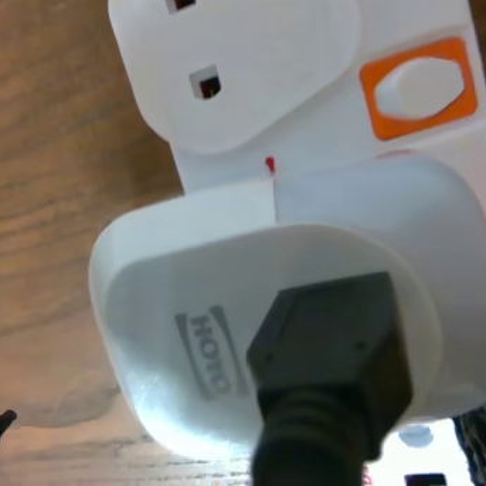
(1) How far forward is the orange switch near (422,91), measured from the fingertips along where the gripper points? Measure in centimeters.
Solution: ~2.0 centimeters
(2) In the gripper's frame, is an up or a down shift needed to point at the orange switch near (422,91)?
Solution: Up
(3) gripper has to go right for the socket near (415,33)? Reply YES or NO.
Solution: YES
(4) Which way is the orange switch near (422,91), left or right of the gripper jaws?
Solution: Right
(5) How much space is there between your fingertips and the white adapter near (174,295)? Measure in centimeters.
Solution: ~3.1 centimeters
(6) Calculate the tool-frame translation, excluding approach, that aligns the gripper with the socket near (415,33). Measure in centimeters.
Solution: 4.2 centimeters to the right, then 6.9 centimeters up
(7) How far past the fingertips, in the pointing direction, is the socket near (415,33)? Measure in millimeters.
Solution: ~23 millimeters
